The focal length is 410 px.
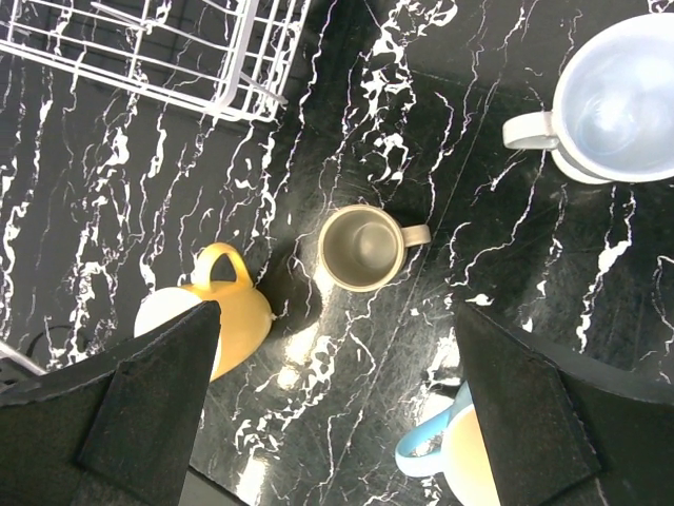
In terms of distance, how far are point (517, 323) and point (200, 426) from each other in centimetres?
33.5

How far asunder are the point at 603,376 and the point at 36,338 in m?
0.617

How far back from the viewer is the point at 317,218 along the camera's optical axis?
0.381 meters

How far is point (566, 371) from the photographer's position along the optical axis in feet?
0.272

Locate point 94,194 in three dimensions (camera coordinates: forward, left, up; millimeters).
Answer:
(467, 282, 72)

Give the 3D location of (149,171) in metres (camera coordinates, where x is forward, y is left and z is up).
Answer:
(0.440, 0.206, 0.092)

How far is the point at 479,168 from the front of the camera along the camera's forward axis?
333 mm

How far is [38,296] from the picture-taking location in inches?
19.91

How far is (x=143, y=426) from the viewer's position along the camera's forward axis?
0.303 ft

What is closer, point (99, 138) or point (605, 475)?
point (605, 475)

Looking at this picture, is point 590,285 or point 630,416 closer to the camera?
point 630,416

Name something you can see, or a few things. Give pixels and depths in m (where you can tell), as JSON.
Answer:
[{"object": "yellow mug", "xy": [226, 306]}, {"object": "pale blue mug", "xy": [621, 100], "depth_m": 0.270}, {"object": "grey-brown mug", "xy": [361, 246], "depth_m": 0.367}]

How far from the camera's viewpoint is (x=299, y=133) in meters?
0.382

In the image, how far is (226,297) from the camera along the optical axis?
333mm

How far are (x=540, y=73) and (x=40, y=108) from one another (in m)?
0.543

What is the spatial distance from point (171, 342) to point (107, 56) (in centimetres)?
46.8

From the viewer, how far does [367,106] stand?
36.0cm

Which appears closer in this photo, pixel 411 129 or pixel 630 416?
pixel 630 416
